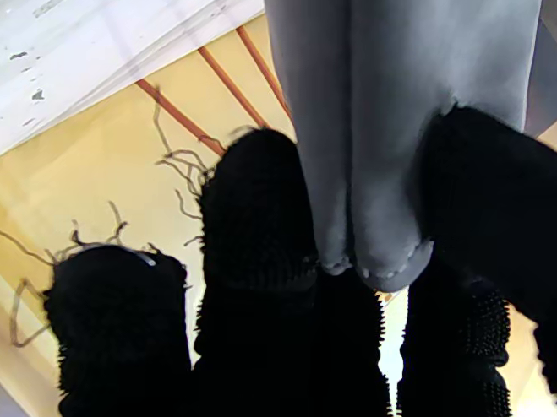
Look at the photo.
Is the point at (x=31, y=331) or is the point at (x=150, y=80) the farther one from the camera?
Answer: The point at (x=150, y=80).
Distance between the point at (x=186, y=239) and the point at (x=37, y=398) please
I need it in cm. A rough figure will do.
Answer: 21 centimetres.
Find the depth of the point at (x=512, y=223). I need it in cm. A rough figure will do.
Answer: 6 centimetres.
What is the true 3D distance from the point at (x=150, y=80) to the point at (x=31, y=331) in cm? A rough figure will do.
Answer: 30 centimetres.
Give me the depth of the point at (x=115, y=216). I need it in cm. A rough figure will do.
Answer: 52 centimetres.
